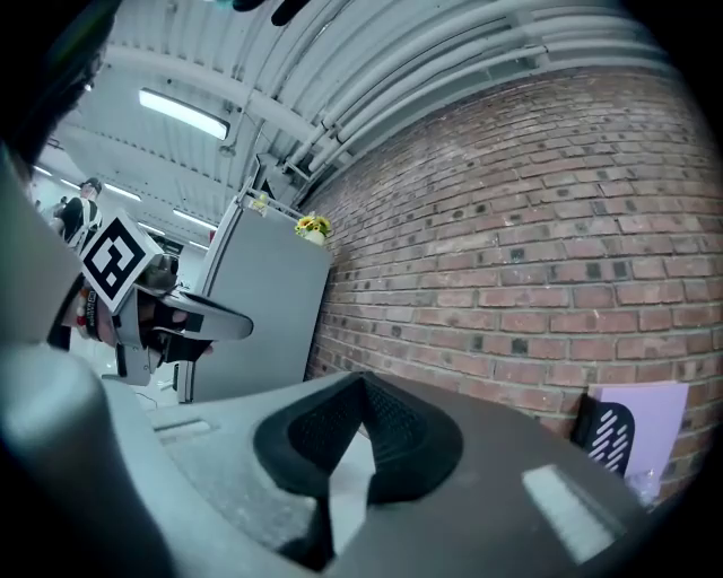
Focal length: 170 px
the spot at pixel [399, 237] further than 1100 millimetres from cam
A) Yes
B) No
B)
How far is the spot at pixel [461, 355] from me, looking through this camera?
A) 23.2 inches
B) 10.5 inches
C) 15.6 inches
C)
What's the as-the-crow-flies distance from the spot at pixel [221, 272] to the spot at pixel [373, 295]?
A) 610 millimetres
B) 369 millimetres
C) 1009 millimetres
A)
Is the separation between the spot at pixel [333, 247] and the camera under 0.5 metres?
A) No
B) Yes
A)
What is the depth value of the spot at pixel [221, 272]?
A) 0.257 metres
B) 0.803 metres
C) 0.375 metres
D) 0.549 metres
D)
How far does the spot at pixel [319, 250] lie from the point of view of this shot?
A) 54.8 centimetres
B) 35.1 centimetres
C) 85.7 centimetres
C)
